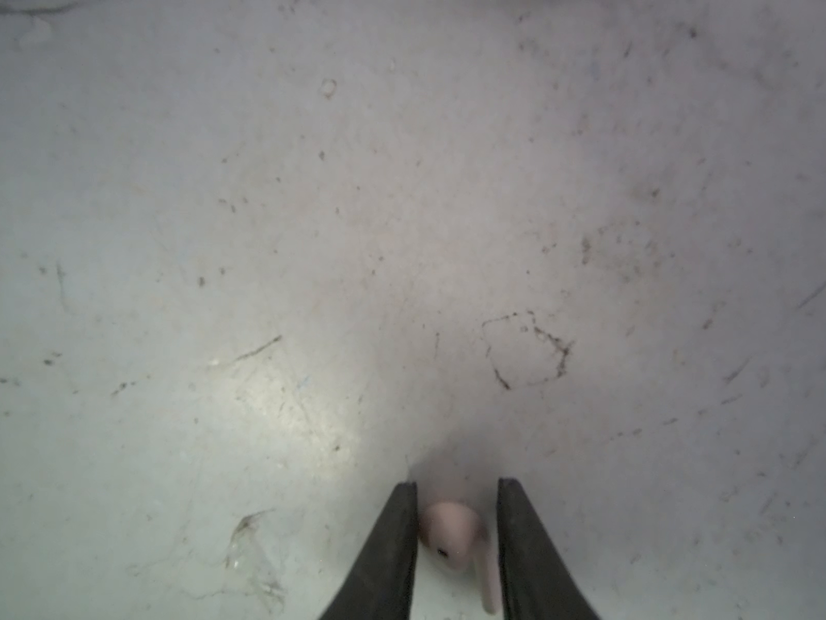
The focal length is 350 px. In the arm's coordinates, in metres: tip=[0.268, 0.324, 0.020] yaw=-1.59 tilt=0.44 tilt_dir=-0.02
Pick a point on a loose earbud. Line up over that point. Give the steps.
Loose earbud: pixel (448, 528)
Where the gripper would land: (456, 494)
Error right in the image ≈ -0.002 m
Error up in the image ≈ -0.007 m
Image right, in the arm's axes = (cos(yaw), sin(yaw)) = (cos(-1.59), sin(-1.59)) = (-0.019, -1.000)
Image up, in the arm's axes = (-sin(yaw), cos(yaw)) = (1.000, -0.019)
Move = error right × image right + error up × image up = -0.002 × (-0.019, -1.000) + (-0.007) × (1.000, -0.019) = (-0.007, 0.002) m
New position = tip + move = (0.268, 0.324) + (-0.007, 0.002) = (0.261, 0.326) m
Length of the move = √((-0.007)² + 0.002²) = 0.007 m
Lined up before moving (within 0.02 m)? 0.007 < 0.02, so yes
